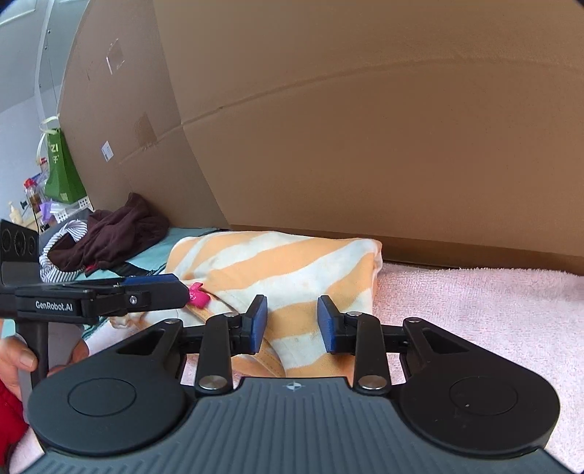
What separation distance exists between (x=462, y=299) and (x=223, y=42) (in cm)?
29.0

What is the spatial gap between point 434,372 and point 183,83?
1.057 ft

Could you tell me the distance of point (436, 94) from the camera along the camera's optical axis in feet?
0.471

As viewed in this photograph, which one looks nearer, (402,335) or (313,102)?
(402,335)

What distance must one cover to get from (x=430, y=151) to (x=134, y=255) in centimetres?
48.9

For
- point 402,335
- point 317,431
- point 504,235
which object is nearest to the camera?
point 317,431

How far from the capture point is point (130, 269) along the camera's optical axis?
0.384 m

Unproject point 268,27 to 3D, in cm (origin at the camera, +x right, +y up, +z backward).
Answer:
(-2.2, 16.9, -17.0)

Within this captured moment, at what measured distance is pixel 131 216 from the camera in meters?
0.457

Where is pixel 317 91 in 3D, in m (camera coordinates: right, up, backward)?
(0.017, 0.113, -0.187)

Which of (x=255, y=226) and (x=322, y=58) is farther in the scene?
(x=255, y=226)

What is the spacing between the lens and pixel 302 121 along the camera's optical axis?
210 millimetres

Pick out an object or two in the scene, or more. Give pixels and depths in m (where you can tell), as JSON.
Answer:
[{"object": "pink towel", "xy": [475, 314], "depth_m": 0.148}, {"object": "orange-and-white striped garment", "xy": [285, 270]}]

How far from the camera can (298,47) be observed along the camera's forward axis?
171 millimetres

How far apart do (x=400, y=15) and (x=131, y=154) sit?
0.525m

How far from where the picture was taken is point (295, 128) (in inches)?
8.58

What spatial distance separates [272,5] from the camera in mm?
155

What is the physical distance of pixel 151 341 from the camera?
7.4 centimetres
